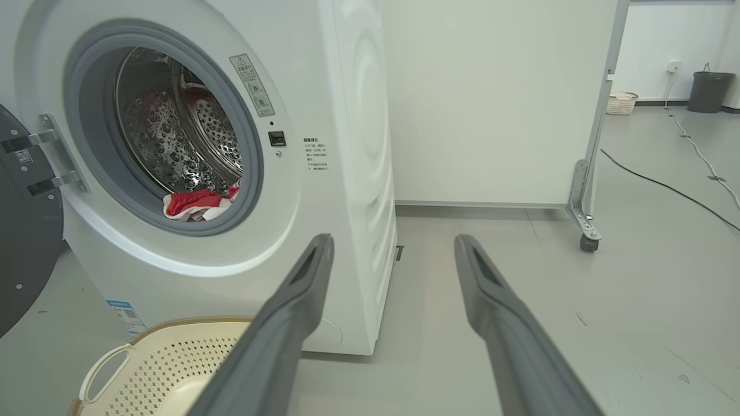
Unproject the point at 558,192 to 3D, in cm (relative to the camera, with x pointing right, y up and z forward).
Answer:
(63.2, 5.3, 103.1)

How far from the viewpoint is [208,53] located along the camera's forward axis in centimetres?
42.8

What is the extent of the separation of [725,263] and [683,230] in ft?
0.643

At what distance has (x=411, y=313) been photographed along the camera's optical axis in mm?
769

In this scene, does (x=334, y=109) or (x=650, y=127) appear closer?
(x=334, y=109)

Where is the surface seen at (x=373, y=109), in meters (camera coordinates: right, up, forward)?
(0.008, 0.197, 0.652)

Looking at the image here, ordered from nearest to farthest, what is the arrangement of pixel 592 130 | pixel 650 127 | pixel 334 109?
pixel 334 109, pixel 592 130, pixel 650 127

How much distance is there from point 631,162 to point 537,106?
106.0 cm

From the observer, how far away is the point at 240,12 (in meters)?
0.382

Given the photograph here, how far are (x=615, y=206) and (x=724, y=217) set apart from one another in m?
0.355

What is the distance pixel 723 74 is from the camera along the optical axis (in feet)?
7.139

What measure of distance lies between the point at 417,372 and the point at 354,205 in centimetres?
38.8

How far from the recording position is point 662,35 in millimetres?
2401

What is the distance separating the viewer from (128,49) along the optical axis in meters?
0.517

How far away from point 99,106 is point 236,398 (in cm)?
67.6

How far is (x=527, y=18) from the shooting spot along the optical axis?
829 mm

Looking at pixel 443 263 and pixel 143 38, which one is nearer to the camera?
pixel 143 38

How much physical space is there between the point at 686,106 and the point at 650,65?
478 mm

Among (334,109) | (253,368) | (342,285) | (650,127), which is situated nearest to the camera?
(253,368)

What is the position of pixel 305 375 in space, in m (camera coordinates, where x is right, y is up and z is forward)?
(-0.137, -0.355, 0.634)

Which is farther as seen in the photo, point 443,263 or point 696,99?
point 696,99

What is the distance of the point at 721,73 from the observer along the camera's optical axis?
7.156 feet

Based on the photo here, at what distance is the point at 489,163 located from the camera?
103.0 cm
